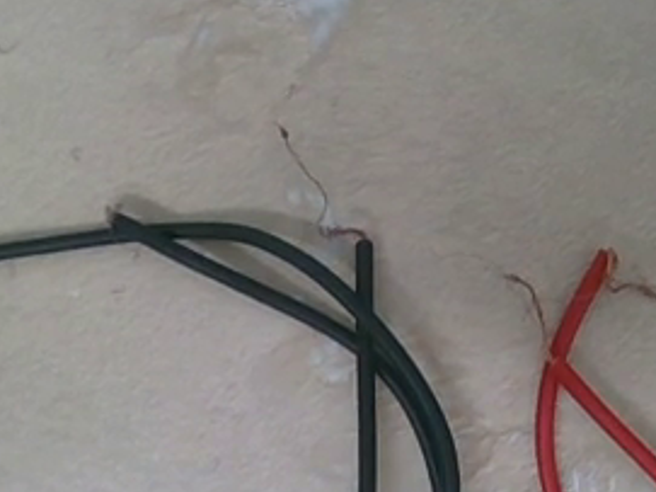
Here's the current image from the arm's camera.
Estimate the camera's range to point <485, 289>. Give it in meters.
About 0.168 meters

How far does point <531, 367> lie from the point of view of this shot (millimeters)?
About 166 millimeters

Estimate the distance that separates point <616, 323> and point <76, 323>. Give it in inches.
About 3.9 inches

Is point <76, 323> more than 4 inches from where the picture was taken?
Yes

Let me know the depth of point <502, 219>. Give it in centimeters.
About 16.8 centimeters

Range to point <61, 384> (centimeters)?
About 18.3 centimeters

